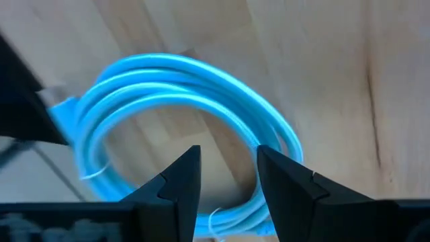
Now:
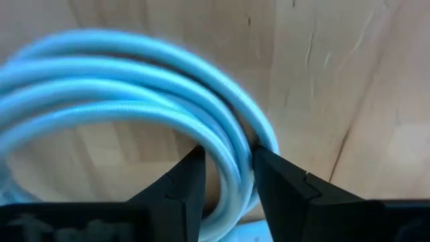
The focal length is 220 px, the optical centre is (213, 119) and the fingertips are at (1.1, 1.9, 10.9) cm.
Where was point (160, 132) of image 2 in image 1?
[189, 110]
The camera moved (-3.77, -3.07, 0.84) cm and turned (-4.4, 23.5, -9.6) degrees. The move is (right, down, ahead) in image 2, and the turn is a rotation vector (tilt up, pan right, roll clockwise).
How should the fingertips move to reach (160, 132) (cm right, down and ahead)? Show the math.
In image 1: (189, 110)
Lens distortion: small
With the camera's turn undone = (189, 110) rotated by (4.4, -23.5, 9.6) degrees = (91, 77)
Shift in x = 91 − 160 = -69 px
Pixels from centre = 91 − 213 = -122 px
Depth = (focal length × move right − pixels from centre × move ahead) ÷ shift = (220 × (-3.77) − (-122) × 0.84) ÷ (-69) = (-829.4 − (-102.48)) ÷ (-69) = -726.92 ÷ (-69) = 10.5 cm
Right of the camera = (x − centre x) × depth ÷ focal length = (160 − 213) × 10.5 ÷ 220 = -2.5 cm
Down from the camera = (y − centre y) × depth ÷ focal length = (132 − 119) × 10.5 ÷ 220 = 0.6 cm
From the fingertips = (right, down, depth) − fingertips = (-2.5, 0.6, 10.5) − (1.1, 1.9, 10.9) = (-3.6, -1.3, -0.4) cm
Between the fingers? maybe
